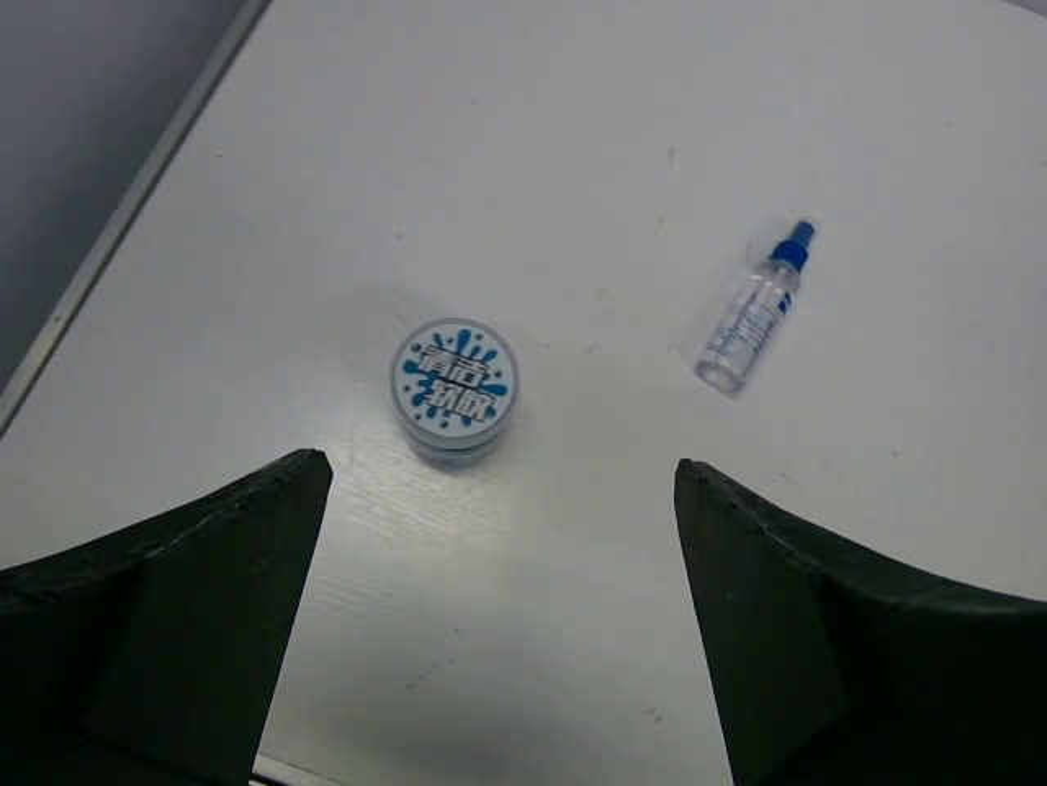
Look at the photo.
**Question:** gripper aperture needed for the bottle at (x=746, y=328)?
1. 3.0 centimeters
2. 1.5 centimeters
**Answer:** 1

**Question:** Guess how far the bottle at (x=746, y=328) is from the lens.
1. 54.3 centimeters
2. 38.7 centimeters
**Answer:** 2

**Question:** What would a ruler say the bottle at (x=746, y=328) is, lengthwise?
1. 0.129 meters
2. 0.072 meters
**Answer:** 1

